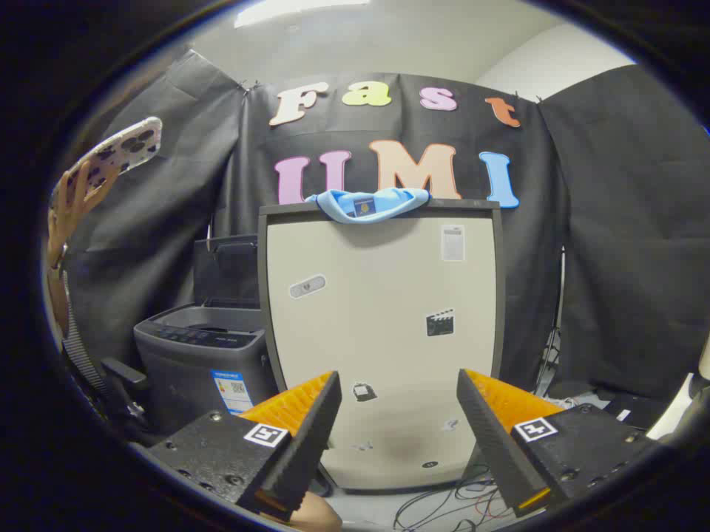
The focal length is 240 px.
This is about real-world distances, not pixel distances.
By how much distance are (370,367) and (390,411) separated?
0.314 feet

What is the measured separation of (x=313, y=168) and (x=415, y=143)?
1.309ft

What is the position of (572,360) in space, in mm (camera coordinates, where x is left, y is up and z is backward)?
(-1088, -566, -769)

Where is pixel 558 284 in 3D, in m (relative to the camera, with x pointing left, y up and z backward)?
(-0.893, -0.085, -0.795)

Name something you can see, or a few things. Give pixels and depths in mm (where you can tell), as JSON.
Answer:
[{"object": "striped sleeve", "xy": [82, 355]}, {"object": "clapperboard sticker", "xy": [440, 323], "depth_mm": 315}, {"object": "black cloth wall", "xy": [626, 222]}, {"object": "tall beige panel", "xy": [381, 332], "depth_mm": 312}, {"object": "phone", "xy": [123, 148]}, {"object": "small dark sticker", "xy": [364, 391], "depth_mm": 307}]

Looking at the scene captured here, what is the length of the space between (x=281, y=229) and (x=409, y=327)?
22.7 cm

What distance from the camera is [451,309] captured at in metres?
0.316

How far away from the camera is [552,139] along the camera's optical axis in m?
0.732

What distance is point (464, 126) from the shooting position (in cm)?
78.0

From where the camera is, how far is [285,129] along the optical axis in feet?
2.820

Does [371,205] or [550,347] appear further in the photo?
[550,347]

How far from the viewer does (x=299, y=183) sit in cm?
86.0

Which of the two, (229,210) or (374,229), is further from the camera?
(229,210)

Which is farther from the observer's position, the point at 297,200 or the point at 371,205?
the point at 297,200

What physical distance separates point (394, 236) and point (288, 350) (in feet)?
0.756

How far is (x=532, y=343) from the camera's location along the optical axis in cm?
80.4

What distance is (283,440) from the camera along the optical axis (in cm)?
6.5

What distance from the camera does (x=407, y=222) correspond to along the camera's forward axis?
310 millimetres
